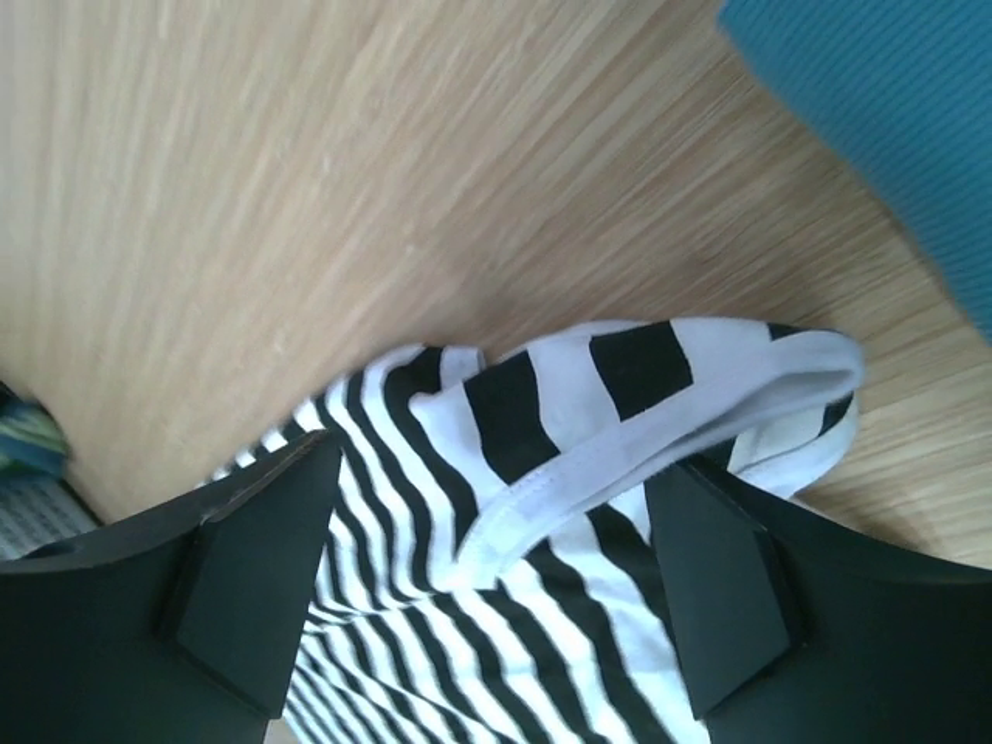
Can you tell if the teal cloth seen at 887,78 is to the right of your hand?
yes
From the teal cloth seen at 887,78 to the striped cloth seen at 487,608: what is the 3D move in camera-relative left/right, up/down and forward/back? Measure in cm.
6 left, 15 down and 18 forward
